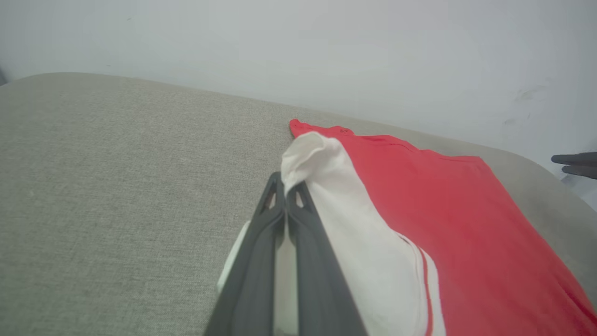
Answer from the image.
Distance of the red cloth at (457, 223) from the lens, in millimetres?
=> 264 millimetres
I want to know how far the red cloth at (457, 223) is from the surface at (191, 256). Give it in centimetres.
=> 28.5 centimetres
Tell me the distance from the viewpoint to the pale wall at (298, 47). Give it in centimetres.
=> 51.4 centimetres
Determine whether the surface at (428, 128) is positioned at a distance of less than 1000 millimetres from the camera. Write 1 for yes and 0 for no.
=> 1
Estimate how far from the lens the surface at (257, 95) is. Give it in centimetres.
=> 57.9 centimetres
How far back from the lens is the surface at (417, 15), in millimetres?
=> 486 millimetres
